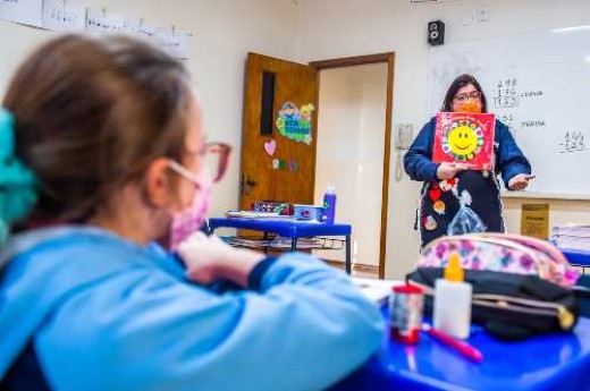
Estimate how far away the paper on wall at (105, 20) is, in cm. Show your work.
Edge pixels: (84, 19), (123, 26)
Actual size parallel to the image plane ~ 29.2 cm
Apparent size = sqrt((123 - 84)**2 + (26 - 19)**2) = 40 px
Focal length ~ 620 px
Depth = focal length * actual size / apparent size = 620 * 29.2 / 40 = 452.6 cm
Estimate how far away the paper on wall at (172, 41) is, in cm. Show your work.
Edge pixels: (153, 36), (187, 50)
Actual size parallel to the image plane ~ 30.3 cm
Apparent size = sqrt((187 - 153)**2 + (50 - 36)**2) = 37 px
Depth = focal length * actual size / apparent size = 620 * 30.3 / 37 = 507.7 cm
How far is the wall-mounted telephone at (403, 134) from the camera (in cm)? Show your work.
Edge pixels: (405, 123), (403, 149)
Actual size parallel to the image plane ~ 22.2 cm
Apparent size = sqrt((405 - 403)**2 + (149 - 123)**2) = 26 px
Depth = focal length * actual size / apparent size = 620 * 22.2 / 26 = 529.4 cm
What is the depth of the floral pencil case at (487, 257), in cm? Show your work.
Edge pixels: (420, 253), (577, 275)
Actual size parallel to the image plane ~ 27.7 cm
Apparent size = sqrt((577 - 420)**2 + (275 - 253)**2) = 159 px
Depth = focal length * actual size / apparent size = 620 * 27.7 / 159 = 108.0 cm
